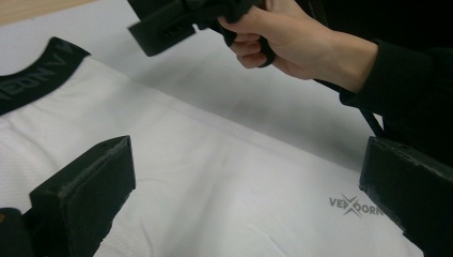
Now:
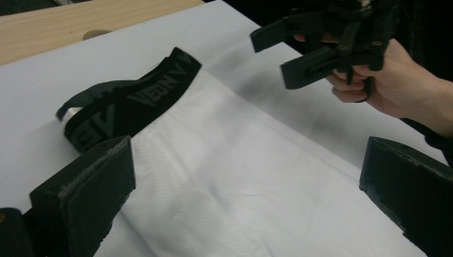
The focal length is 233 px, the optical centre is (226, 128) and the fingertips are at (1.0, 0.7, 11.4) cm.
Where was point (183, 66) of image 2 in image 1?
[63, 57]
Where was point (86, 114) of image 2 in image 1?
out of view
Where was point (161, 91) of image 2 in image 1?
[28, 84]
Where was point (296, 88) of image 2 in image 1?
[155, 53]
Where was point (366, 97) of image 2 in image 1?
[269, 61]
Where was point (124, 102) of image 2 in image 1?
out of view
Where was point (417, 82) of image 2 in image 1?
[305, 36]
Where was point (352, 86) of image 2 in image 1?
[248, 49]
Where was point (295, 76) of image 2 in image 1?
[148, 40]
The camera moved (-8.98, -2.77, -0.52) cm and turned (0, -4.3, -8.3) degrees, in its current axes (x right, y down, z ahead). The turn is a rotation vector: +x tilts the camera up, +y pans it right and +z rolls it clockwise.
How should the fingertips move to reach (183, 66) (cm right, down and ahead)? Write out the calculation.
In image 1: (63, 57)
Lens distortion: small
Corrected for the turn = (63, 57) rotated by (0, 4.3, 8.3) degrees = (99, 40)
Disparity in x = 99 − 183 = -84 px
Pixels from centre = 99 − 226 = -127 px
Depth = (focal length × move right − pixels from centre × move ahead) ÷ disparity = (233 × (-8.98) − (-127) × (-0.52)) ÷ (-84) = (-2092.34 − 66.04) ÷ (-84) = -2158.38 ÷ (-84) = 25.7 cm
Right of the camera = (x − centre x) × depth ÷ focal length = (183 − 226) × 25.7 ÷ 233 = -4.7 cm
Down from the camera = (y − centre y) × depth ÷ focal length = (66 − 128) × 25.7 ÷ 233 = -6.8 cm
From the fingertips = (right, down, depth) − fingertips = (-4.7, -6.8, 25.7) − (1.0, 0.7, 11.4) = (-5.7, -7.5, 14.3) cm
Between the fingers? no
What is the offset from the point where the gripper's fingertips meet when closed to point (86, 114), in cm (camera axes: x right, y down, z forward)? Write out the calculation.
In image 1: out of view, so can't triangulate
Estimated depth ≈ 15.7 cm
Right of the camera ≈ -9.6 cm
Down from the camera ≈ -1.0 cm
From the fingertips = (right, down, depth) − fingertips = (-9.6, -1.0, 15.7) − (1.0, 0.7, 11.4) = (-10.6, -1.7, 4.3) cm
Between the fingers? no
